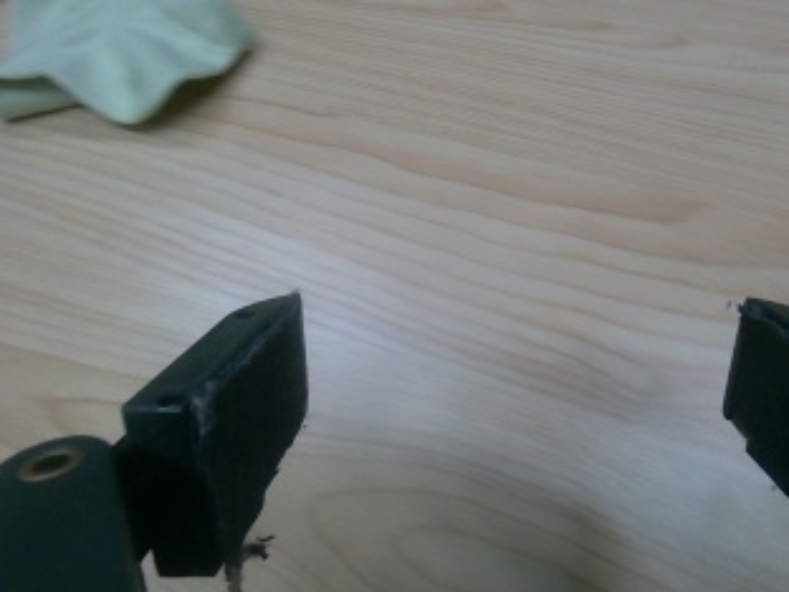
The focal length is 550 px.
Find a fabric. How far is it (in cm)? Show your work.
Position in the image: (102, 56)
Opposite edges: (1, 61), (233, 61)
Span in pixels = 233 - 1 = 232 px
Real span ≈ 8.7 cm
Distance from the camera = focal length · real span / span in pixels = 550 · 8.7 / 232 = 20.6 cm
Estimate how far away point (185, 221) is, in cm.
17.7
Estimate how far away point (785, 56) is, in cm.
23.2
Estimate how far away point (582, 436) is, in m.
0.139
